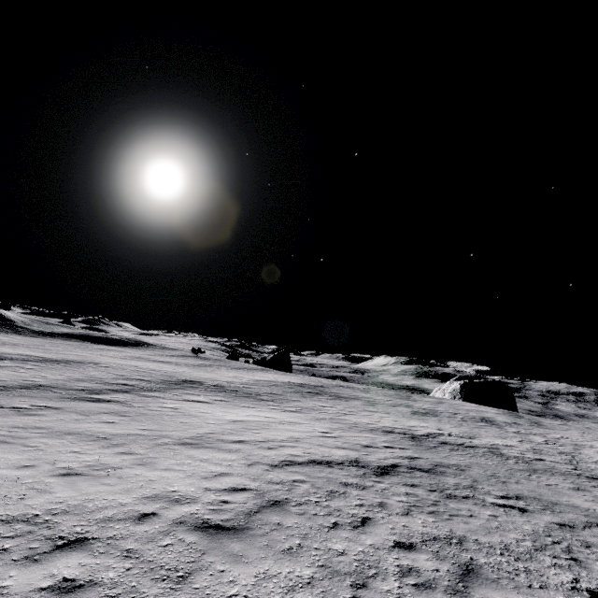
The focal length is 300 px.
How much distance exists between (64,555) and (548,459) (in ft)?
75.6

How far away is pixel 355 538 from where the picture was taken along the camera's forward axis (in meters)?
6.17

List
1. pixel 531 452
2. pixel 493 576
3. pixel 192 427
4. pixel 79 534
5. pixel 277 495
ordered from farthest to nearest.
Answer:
pixel 531 452, pixel 192 427, pixel 277 495, pixel 493 576, pixel 79 534

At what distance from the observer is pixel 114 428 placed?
39.0ft

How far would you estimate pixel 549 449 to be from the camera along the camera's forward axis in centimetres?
2088

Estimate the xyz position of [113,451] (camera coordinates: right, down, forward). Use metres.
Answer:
(-5.79, 4.77, 9.34)

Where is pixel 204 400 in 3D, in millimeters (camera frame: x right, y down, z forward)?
(-6839, 7311, 21562)

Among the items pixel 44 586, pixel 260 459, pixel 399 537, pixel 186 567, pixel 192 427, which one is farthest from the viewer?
pixel 192 427

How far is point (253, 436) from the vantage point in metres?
13.3

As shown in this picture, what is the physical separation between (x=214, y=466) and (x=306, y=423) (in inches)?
381

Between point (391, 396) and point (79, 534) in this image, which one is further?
point (391, 396)

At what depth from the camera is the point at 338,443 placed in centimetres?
1424

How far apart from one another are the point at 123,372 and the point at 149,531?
28864 mm

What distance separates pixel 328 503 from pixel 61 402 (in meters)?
15.1

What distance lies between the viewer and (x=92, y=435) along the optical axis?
1062 centimetres

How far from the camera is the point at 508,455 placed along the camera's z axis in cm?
1706

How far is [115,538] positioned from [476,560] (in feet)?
22.6

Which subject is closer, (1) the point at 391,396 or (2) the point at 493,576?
(2) the point at 493,576

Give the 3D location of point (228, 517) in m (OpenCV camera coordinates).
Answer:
(-1.49, 4.61, 6.32)

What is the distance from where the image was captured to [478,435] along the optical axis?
74.1 feet

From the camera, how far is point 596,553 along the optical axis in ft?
23.1

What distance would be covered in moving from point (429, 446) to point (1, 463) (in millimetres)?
17653

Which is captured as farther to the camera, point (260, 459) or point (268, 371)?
point (268, 371)
